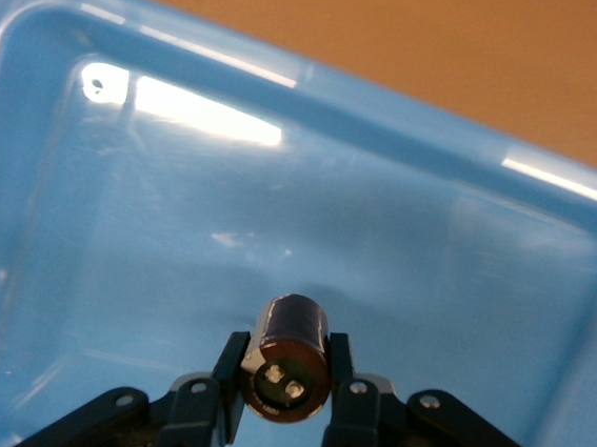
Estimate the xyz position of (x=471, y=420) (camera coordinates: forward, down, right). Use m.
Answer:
(0.101, 0.050, 0.044)

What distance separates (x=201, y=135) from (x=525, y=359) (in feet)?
0.662

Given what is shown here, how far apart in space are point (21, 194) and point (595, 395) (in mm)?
297

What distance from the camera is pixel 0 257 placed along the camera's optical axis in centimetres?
19.6

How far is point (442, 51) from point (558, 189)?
0.270 ft

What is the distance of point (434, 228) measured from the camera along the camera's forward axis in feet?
0.656

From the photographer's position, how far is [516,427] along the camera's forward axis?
0.712 ft

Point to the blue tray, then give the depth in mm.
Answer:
[291, 203], 198 mm

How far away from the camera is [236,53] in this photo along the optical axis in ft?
0.530

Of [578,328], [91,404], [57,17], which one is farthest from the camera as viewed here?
[578,328]

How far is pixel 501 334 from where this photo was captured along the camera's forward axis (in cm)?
20.9

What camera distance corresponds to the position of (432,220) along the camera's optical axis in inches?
7.85

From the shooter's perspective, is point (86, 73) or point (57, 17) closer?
point (57, 17)

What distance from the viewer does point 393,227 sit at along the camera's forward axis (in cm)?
20.0

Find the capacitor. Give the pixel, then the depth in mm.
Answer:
[286,359], 128 mm

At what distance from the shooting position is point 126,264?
8.00 inches

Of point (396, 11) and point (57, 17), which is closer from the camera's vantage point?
point (57, 17)

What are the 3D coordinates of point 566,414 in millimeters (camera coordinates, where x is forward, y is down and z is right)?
(208, 101, 141)

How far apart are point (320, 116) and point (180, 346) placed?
0.439 ft
